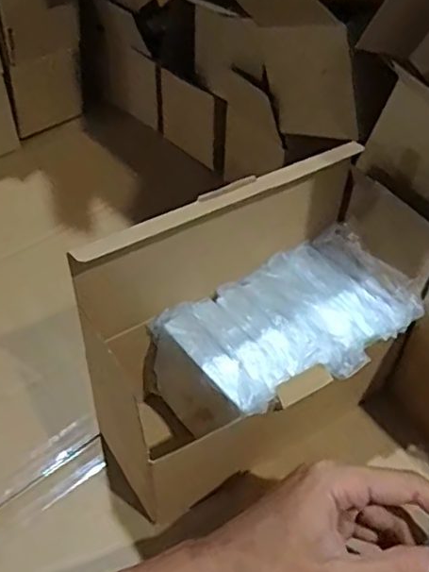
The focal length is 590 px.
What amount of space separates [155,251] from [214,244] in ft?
0.15

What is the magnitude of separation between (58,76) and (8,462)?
0.53 m

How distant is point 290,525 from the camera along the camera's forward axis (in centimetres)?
31.6

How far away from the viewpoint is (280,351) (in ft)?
1.28

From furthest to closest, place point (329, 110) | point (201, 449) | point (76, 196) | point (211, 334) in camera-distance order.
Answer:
1. point (76, 196)
2. point (329, 110)
3. point (211, 334)
4. point (201, 449)

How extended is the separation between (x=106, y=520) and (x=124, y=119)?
476 millimetres

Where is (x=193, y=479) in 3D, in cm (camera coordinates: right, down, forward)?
(-1.4, 12.5, 39.0)

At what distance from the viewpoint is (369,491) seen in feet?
1.08

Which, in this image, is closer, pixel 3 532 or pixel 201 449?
pixel 201 449

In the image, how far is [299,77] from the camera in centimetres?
48.5

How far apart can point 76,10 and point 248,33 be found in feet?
0.80

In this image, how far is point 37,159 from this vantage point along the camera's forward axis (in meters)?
0.66

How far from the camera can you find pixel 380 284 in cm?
43.5

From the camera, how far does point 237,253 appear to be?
415mm

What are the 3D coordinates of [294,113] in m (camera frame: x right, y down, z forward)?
(0.070, -0.150, 0.513)

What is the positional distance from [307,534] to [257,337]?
13.1cm

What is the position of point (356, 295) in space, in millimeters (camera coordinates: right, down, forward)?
(102, 7, 430)

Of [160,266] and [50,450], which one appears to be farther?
[50,450]

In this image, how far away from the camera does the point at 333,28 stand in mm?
427

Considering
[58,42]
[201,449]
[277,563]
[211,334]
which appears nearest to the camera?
[277,563]

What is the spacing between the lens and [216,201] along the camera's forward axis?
35.2 centimetres

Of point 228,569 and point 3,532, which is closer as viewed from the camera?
point 228,569

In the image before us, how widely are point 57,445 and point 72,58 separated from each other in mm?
507
